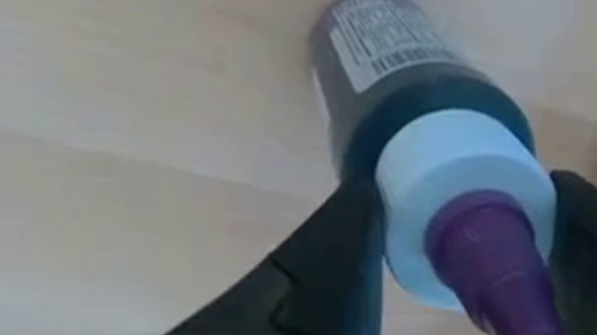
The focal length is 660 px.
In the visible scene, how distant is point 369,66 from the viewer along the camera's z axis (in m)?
0.132

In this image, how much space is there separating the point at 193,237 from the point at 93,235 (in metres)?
0.028

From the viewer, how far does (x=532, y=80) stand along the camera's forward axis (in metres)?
0.193

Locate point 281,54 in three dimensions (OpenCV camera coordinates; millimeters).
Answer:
(-4, -31, 183)

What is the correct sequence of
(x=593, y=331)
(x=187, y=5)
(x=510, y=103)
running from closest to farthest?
(x=593, y=331)
(x=510, y=103)
(x=187, y=5)

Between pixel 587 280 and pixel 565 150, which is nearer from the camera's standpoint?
pixel 587 280

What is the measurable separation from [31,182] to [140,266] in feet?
0.128

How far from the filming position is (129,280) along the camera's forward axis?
21.0 cm

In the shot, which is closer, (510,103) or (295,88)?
(510,103)

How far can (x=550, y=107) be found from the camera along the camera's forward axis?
19.7 centimetres

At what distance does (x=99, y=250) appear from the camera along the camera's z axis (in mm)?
204

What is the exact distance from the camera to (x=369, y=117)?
0.113 metres

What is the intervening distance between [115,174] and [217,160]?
2.8 cm

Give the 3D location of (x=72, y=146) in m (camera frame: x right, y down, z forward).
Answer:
(-0.060, -0.006, 0.189)

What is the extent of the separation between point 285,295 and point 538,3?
14.7 centimetres

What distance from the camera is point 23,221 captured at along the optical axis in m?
0.197

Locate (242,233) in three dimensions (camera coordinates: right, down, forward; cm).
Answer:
(-1.6, 1.9, 20.6)

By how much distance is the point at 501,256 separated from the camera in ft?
0.282

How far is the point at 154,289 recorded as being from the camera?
0.211m

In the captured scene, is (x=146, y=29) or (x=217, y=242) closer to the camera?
(x=146, y=29)

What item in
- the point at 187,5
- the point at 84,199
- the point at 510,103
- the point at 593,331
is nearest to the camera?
the point at 593,331

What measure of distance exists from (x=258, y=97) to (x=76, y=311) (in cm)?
8.6
